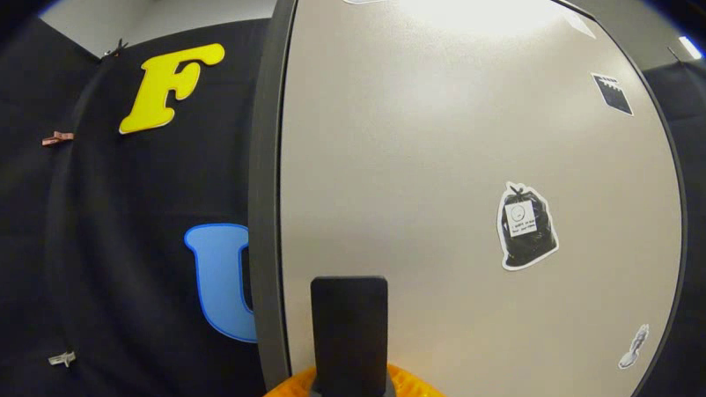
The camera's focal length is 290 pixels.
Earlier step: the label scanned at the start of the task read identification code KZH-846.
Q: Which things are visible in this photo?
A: A pale panel with a dark edge and several stickers, a yellow letter, a blue letter, dark fabric and some clips are visible.
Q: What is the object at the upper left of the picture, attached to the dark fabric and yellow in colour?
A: It is a letter F.
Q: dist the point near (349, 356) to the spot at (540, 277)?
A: approx. 0.124 meters
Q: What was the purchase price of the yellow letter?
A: Cannot tell from the photo.
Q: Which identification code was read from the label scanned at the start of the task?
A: The identification code read from the label was KZH-846.
